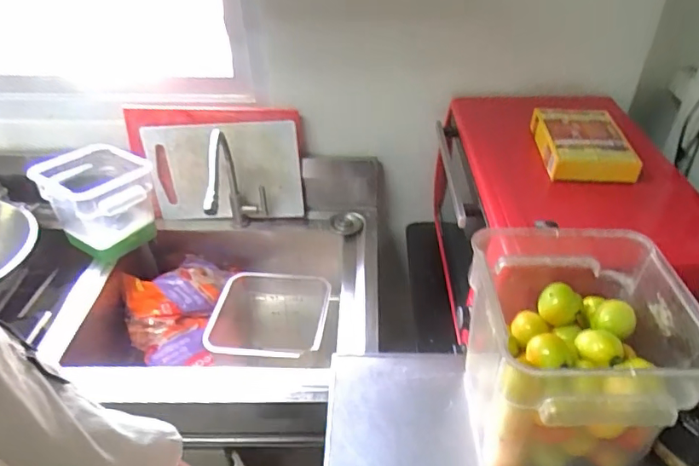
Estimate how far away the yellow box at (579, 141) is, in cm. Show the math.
Edge pixels: (535, 144), (633, 147)
True size ≈ 17.4 cm
Size in pixels = √((633 - 535)² + (147 - 144)²) = 98 px
Focal length ≈ 500 px
Distance = focal length × true size / size in pixels = 500 × 17.4 / 98 = 88.8 cm
